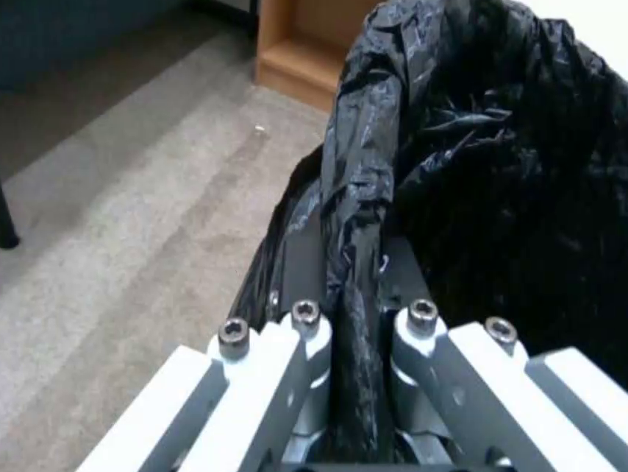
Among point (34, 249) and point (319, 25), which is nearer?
point (34, 249)

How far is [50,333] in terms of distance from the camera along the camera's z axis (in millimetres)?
464

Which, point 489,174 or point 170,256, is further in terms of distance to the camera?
point 170,256

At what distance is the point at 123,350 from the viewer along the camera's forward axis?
0.475m

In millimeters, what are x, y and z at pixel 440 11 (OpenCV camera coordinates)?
(47, -63, 134)

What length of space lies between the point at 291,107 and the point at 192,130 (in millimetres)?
296

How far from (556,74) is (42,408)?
1.745 ft

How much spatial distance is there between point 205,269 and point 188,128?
1.167ft

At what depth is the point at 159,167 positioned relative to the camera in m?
0.727

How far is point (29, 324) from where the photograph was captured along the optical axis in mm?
465

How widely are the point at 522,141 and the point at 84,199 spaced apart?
0.680 m

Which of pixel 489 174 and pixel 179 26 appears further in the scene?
pixel 179 26

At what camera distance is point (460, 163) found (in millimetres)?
175

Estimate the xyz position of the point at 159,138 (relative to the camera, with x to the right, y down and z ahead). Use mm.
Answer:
(-346, -164, 790)

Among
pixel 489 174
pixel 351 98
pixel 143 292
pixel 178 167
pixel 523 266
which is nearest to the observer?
pixel 351 98

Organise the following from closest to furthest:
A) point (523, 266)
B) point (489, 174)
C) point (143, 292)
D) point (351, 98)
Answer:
point (351, 98)
point (489, 174)
point (523, 266)
point (143, 292)

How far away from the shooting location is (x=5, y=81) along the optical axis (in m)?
0.462

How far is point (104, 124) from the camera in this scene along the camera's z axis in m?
0.774

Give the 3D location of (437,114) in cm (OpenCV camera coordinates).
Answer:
(5.5, -4.1, 16.1)

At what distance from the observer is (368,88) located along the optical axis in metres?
0.122

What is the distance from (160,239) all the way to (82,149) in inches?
10.24

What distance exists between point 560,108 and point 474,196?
0.049m

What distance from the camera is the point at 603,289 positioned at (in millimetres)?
192
